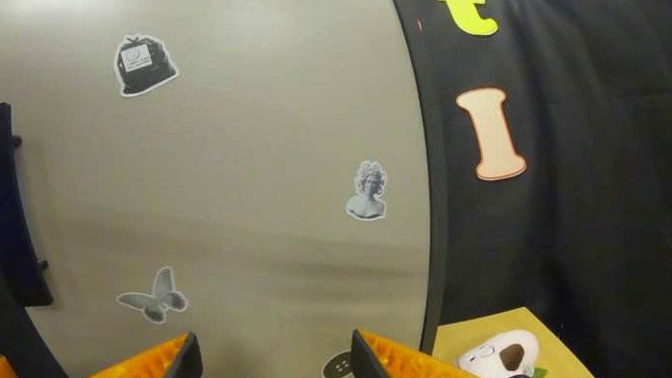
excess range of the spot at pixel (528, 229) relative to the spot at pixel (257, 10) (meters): 0.569
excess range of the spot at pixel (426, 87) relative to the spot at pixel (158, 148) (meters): 0.089
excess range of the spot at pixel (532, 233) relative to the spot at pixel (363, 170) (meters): 0.519
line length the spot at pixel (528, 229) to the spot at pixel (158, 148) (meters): 0.897
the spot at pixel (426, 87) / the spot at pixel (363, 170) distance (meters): 0.106
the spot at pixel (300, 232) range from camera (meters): 0.215
